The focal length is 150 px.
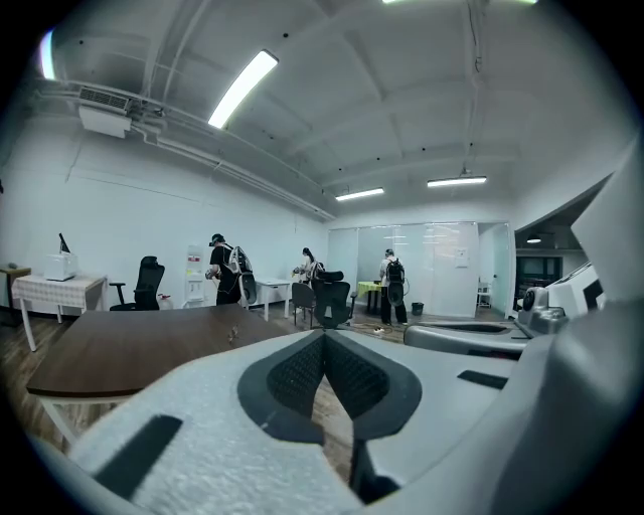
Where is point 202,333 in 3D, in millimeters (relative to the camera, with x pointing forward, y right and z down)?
(646, -641, 420)

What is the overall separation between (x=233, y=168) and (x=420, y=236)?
4.38 metres

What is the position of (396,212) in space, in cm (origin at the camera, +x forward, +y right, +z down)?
(390.1, 207.9, -119.2)

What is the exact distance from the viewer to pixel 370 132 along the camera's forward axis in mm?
2401

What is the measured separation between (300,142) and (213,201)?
2097 millimetres

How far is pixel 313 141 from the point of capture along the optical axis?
2.62 m

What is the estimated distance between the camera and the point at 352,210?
4682 mm

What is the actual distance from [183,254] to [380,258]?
14.504 feet

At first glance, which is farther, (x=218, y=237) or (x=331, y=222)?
(x=331, y=222)

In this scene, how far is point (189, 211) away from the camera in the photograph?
2.09 m

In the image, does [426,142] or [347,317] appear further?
[426,142]

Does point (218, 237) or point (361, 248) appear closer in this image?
point (218, 237)

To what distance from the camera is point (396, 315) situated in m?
2.85

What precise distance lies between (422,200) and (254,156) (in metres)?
4.28

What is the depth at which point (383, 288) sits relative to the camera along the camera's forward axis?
2.83 meters

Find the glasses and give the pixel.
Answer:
[233,334]

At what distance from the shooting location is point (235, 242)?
9.234 ft

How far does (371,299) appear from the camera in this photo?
3755 millimetres
